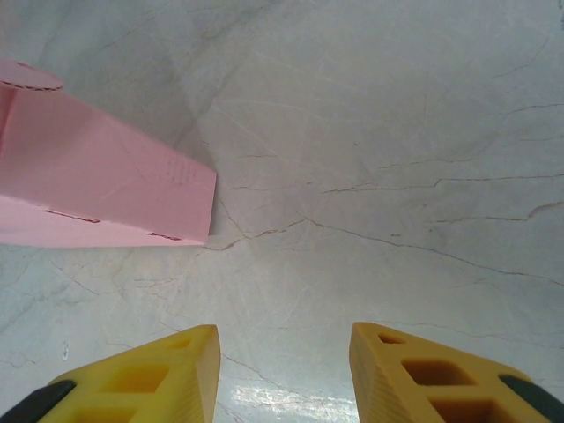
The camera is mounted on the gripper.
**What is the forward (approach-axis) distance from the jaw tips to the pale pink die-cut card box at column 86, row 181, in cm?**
4.7 centimeters.

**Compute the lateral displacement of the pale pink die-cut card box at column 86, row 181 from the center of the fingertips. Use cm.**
7.0 centimeters left.

